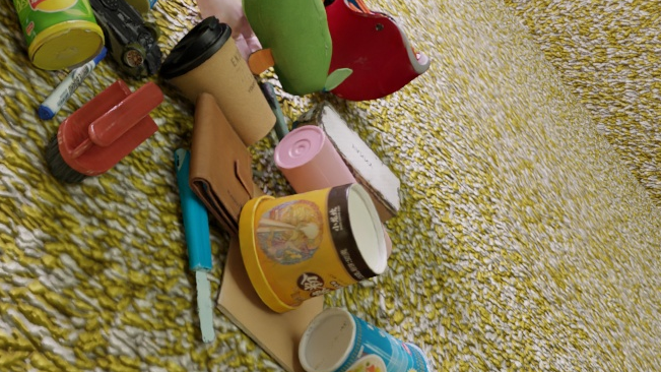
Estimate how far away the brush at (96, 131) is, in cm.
84.2
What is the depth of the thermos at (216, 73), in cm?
104.5
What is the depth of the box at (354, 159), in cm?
122.1
